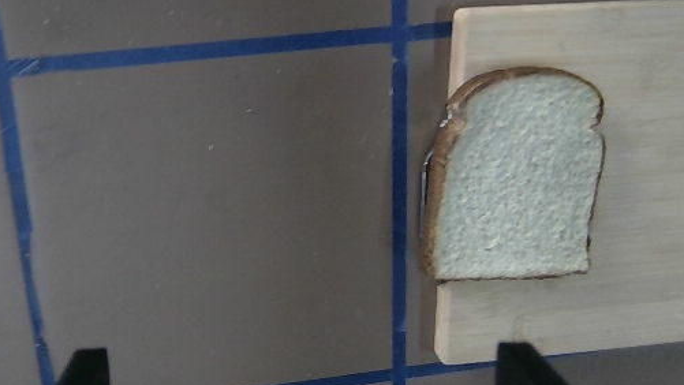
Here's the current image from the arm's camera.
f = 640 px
Q1. Would a gripper starting at the left edge of the image have less or more risk of hitting the bread @ (516, 161) than one at the right edge?
A1. Less.

Q2. Is it true that the bread @ (516, 161) is anywhere but the left half of the image?
A2. Yes.

